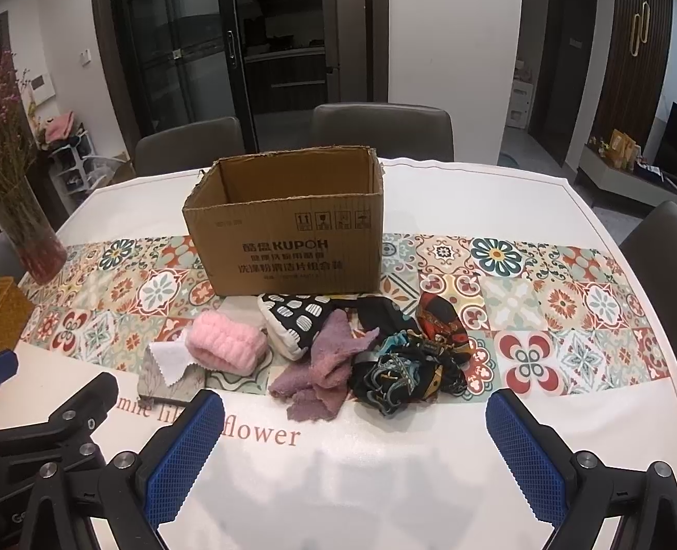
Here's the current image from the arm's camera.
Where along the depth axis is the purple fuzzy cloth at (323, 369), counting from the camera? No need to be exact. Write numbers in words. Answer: thirty centimetres
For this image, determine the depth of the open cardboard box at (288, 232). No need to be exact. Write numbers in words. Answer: thirty-six centimetres
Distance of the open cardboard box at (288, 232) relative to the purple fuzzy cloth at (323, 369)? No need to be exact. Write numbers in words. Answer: sixteen centimetres
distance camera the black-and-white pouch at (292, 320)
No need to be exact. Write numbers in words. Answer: thirty-four centimetres
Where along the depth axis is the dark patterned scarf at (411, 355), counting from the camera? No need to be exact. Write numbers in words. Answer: thirty centimetres
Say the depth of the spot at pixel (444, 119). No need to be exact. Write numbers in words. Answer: seventy-two centimetres
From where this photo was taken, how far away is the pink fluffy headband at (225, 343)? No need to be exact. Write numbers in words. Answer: thirty-three centimetres
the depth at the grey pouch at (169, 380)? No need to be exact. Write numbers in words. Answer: thirty-four centimetres
